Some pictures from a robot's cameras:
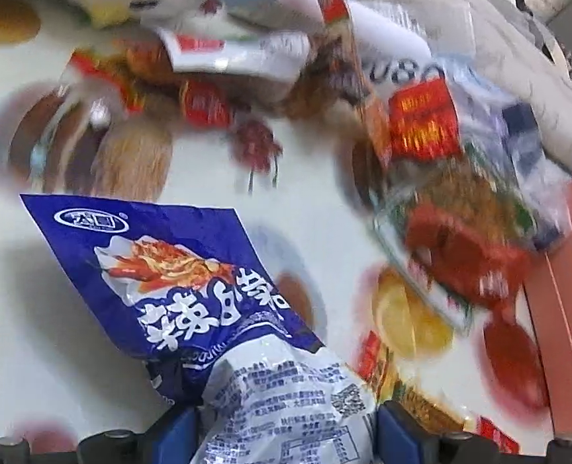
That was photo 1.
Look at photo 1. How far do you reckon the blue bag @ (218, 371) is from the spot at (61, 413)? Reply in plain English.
6.7 cm or so.
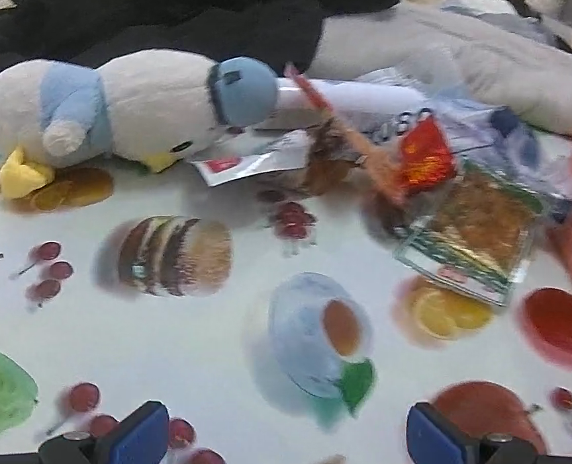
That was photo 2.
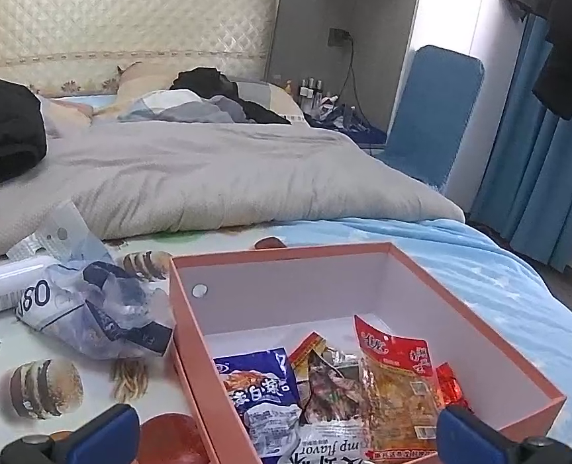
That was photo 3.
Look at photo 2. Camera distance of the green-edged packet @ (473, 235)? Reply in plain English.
Its depth is about 42.3 cm.
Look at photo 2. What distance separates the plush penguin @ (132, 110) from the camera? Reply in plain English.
It's about 38.6 cm away.
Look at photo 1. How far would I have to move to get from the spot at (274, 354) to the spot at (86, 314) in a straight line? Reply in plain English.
Just about 8.8 cm.
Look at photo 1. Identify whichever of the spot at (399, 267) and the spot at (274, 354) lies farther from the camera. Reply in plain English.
My answer is the spot at (399, 267).
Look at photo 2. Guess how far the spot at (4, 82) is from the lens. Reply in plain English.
Depth: 35.9 cm.
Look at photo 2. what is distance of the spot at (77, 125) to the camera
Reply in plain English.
It's roughly 36.7 cm from the lens.
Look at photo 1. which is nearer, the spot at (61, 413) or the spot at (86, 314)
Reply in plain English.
Should be the spot at (61, 413).
